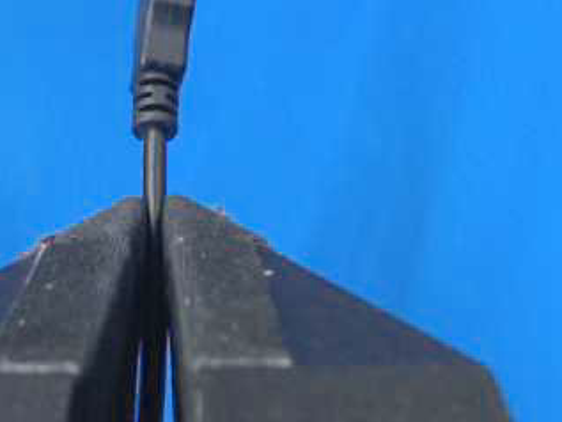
The image puts the point at (527, 392) at a depth of 0.23 m.
The difference in camera distance, the point at (472, 62) minus the point at (419, 353), is 0.18 m.
The image puts the point at (240, 327) at a depth of 0.09 m.
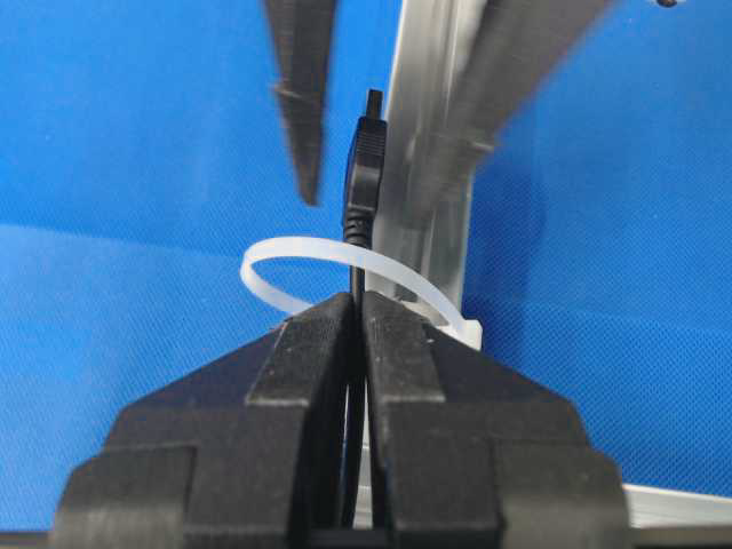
The image puts the point at (110, 49) at a depth of 0.28 m.
The difference in camera distance, the point at (264, 323) minus the point at (562, 512), is 0.17 m.
The image puts the point at (225, 120) at a depth of 0.27 m.
